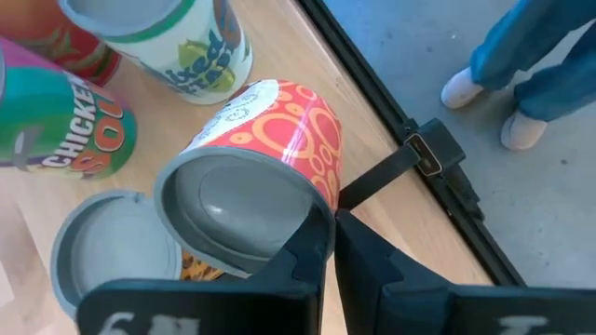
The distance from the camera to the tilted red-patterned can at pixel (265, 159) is 3.6 inches.
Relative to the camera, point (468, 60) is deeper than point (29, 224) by 29.5 inches.
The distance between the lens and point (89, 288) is 5.6 inches.
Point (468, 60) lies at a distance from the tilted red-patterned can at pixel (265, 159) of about 50.4 inches.
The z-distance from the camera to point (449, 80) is 44.1 inches.
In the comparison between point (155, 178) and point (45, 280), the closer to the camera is point (155, 178).
